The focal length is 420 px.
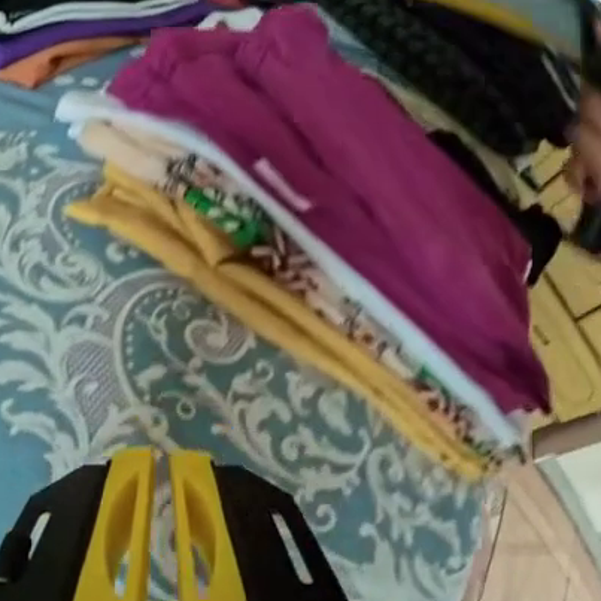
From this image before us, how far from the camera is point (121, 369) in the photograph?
0.249m

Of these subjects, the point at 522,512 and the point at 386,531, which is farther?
the point at 522,512

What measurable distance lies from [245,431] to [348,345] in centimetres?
10.8

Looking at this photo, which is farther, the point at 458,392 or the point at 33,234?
the point at 458,392

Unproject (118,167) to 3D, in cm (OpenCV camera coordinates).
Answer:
(-13.3, -11.4, 31.9)

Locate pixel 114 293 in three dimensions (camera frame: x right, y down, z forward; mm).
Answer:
(-126, -11, 279)

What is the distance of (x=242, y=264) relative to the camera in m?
0.315

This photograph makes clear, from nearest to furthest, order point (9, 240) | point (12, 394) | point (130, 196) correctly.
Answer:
point (12, 394)
point (9, 240)
point (130, 196)

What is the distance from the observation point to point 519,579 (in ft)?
4.593

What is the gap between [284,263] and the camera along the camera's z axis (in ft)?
1.036

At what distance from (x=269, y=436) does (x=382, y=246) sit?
0.513 feet

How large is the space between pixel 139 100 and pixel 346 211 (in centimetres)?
16.7

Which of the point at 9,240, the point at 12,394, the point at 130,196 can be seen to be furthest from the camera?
the point at 130,196

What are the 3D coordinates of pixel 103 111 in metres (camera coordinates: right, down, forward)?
(-0.140, -0.164, 0.313)

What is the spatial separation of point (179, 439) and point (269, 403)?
73mm

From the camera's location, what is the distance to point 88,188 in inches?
12.84

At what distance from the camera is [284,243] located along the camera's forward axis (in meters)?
0.313

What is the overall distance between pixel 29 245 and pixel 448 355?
315mm

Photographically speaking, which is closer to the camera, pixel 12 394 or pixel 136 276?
pixel 12 394

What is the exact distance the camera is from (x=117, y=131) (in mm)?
313

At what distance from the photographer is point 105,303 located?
27.1 centimetres

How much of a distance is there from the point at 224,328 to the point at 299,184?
4.58 inches

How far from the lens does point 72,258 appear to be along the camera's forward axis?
279 millimetres
